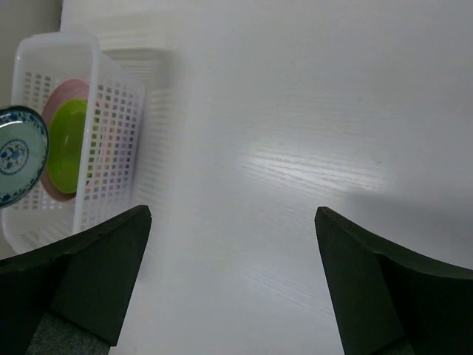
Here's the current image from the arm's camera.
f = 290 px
approach-axis distance from fingertips to the lime green plate at (66,127) (inches)	11.2
the blue plate at (24,131) lateral offset from the jaws (inches; positive means right)	-12.1
the lime green plate at (66,127) left or right of hand	left
